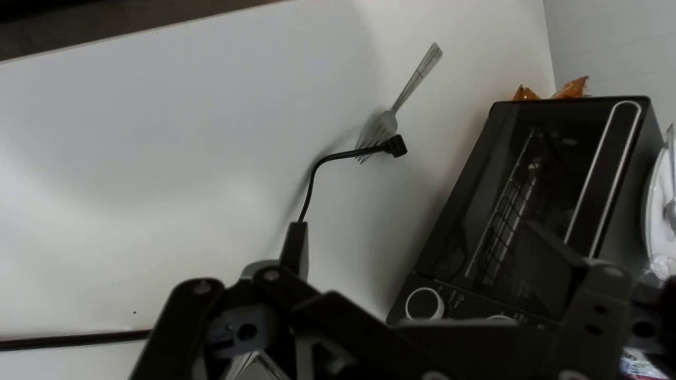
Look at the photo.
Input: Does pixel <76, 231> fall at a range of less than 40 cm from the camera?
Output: Yes.
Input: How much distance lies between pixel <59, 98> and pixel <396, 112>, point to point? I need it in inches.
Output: 13.4 in.
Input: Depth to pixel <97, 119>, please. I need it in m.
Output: 0.297 m.
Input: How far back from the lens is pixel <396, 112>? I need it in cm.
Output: 48.1 cm.
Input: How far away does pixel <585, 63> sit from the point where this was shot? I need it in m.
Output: 1.001 m.
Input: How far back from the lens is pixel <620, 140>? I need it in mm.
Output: 390 mm.
